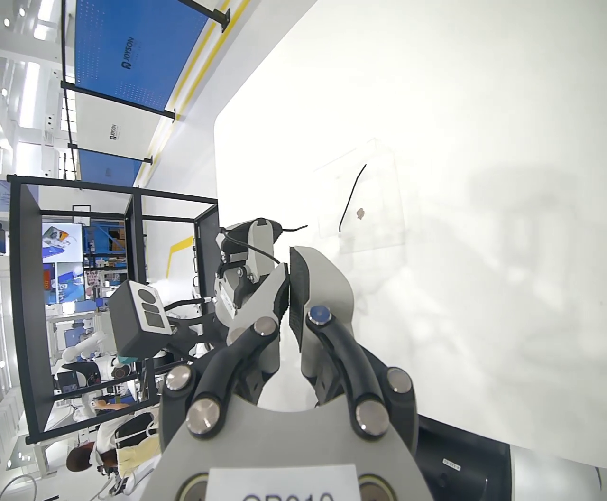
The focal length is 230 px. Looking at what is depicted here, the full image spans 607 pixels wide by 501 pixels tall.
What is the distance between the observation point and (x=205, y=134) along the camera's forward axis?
7.499ft

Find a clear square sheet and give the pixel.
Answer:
(379, 228)

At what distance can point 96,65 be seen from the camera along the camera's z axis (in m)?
2.178

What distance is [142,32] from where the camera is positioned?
1984 mm

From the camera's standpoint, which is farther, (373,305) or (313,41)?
(313,41)

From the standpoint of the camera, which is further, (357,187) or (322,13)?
(322,13)

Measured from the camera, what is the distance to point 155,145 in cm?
356.6

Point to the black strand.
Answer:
[261,252]

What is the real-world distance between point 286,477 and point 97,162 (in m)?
4.838

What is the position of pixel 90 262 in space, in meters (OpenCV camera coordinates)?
(-2.782, 0.059, 3.194)

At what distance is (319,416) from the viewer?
60mm

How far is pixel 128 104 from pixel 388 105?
3719mm

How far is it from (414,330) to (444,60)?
0.983 feet

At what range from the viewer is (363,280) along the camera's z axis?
30.5 centimetres

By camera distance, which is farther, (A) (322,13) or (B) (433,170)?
(A) (322,13)

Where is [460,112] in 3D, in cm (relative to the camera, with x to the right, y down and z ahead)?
(17.4, -14.7, 21.3)

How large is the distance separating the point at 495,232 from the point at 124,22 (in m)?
3.174

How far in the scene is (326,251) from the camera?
353mm

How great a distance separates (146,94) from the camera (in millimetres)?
2678
